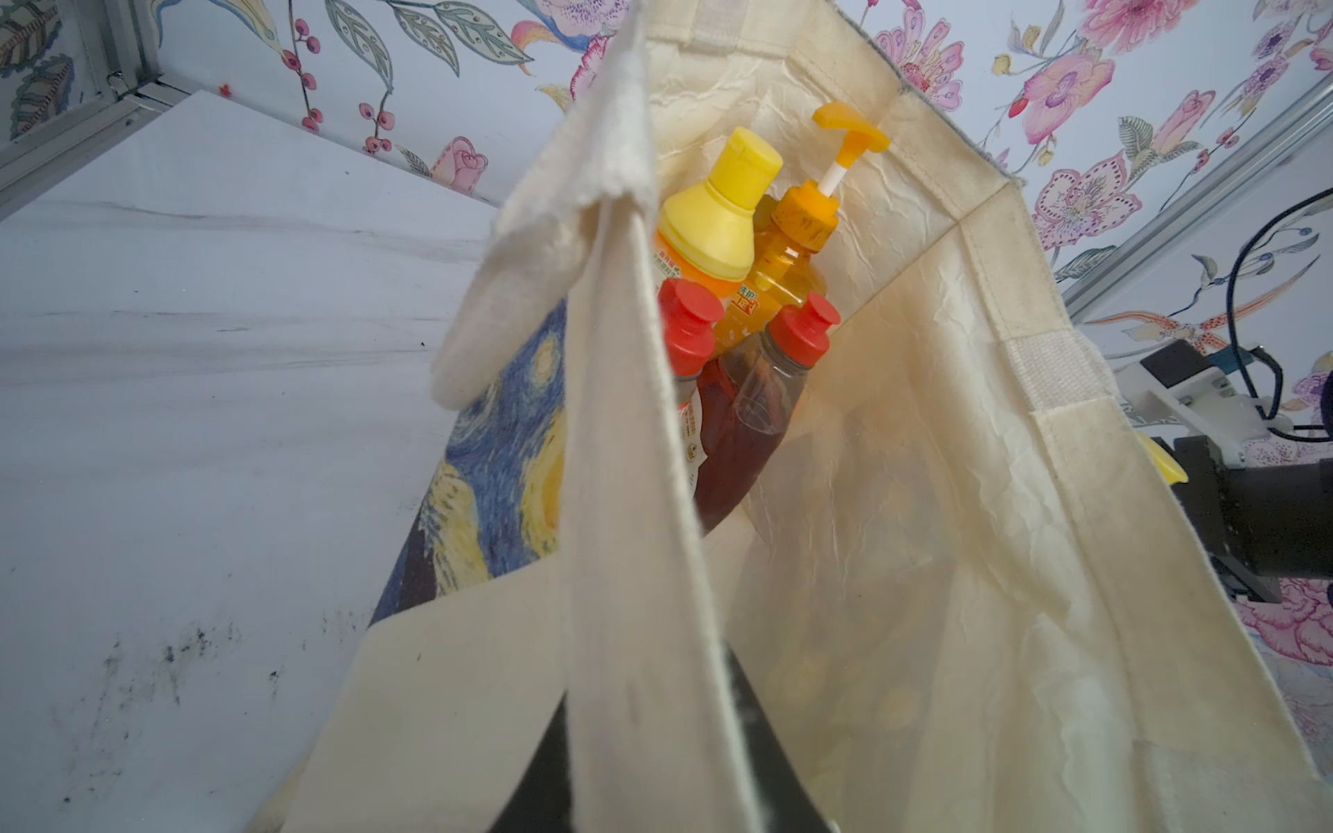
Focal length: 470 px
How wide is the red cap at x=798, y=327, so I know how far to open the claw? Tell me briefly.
31 millimetres, roughly.
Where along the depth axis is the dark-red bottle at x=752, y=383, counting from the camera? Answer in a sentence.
I'd say 232 millimetres.
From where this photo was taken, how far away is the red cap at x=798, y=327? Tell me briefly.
217 millimetres or so.
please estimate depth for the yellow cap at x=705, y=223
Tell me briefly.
Approximately 215 millimetres.
